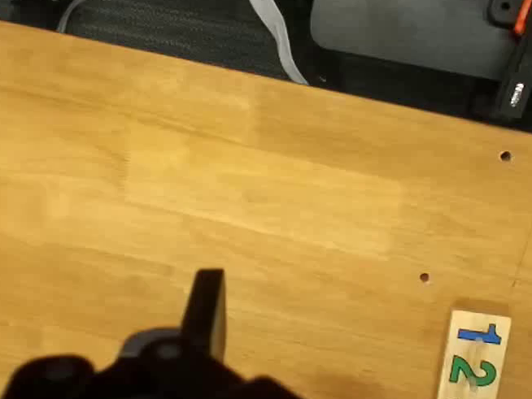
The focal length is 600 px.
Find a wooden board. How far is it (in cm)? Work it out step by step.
Position in the image: (477, 332)
Edge pixels: (443, 363), (501, 374)
Apparent size = sqrt((501 - 443)^2 + (374 - 363)^2) = 59 px
Actual size ≈ 5.4 cm
Depth = focal length * actual size / apparent size = 600 * 5.4 / 59 = 54.9 cm
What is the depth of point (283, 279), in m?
0.586
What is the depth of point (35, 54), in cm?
58.1
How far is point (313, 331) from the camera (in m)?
0.592
